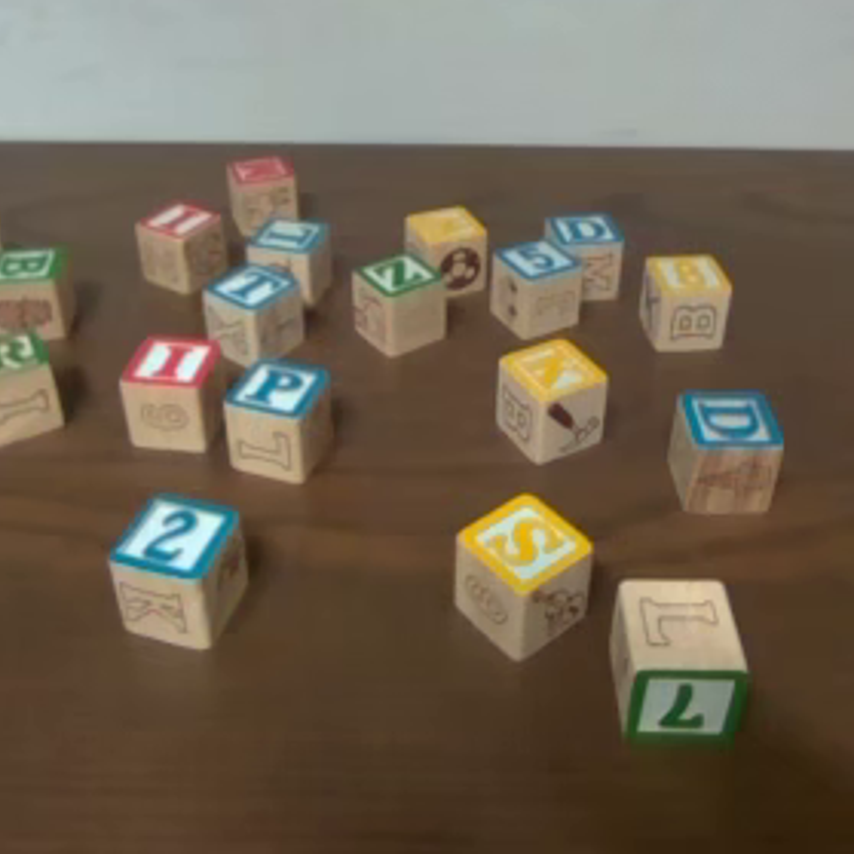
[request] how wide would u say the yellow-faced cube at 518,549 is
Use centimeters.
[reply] 4.0 centimeters
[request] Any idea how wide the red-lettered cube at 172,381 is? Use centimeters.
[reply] 3.5 centimeters
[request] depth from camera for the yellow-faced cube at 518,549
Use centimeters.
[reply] 28.1 centimeters
